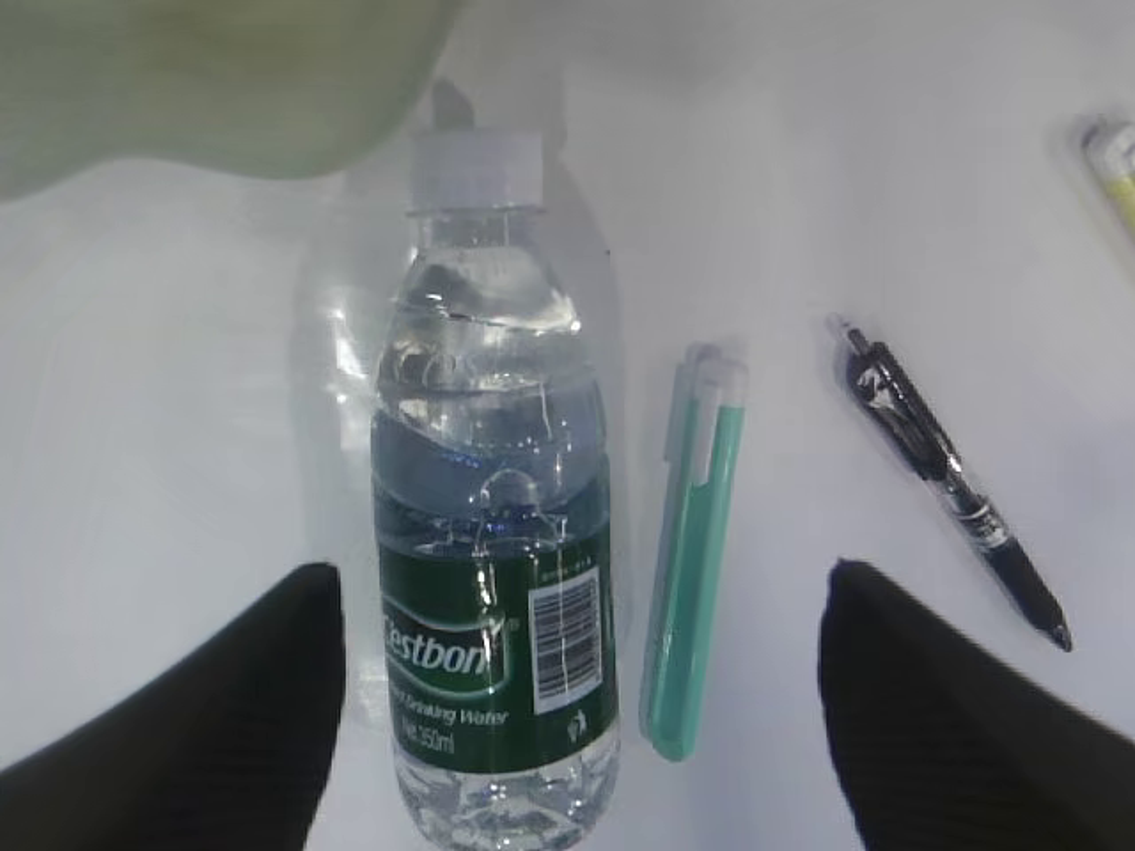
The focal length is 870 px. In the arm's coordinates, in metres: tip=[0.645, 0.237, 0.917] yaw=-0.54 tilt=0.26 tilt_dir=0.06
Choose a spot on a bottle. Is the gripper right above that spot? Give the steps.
Bottle: pixel (497, 587)
Going straight down, the gripper lands at: (503, 460)
Gap right in the image ≈ -0.001 m
Gap up in the image ≈ -0.029 m
Image right, in the arm's axes = (cos(yaw), sin(yaw)) = (cos(-0.54), sin(-0.54)) = (0.858, -0.514)
Image up, in the arm's axes = (-sin(yaw), cos(yaw)) = (0.514, 0.858)
Move = gap right × image right + gap up × image up = -0.001 × (0.858, -0.514) + (-0.029) × (0.514, 0.858) = (-0.016, -0.024) m
New position = tip + move = (0.645, 0.237) + (-0.016, -0.024) = (0.629, 0.213) m
Distance to move = √((-0.016)² + (-0.024)²) = 0.029 m
Lined up (within 0.02 m)? 0.029 ≥ 0.02, so no
